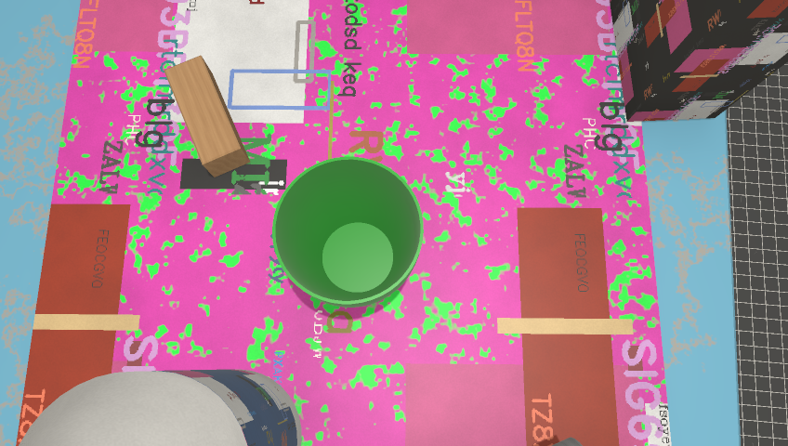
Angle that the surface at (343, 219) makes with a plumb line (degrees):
21°
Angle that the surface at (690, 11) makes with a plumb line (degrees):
0°
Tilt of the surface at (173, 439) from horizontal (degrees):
61°
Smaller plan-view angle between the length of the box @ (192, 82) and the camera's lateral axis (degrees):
65°
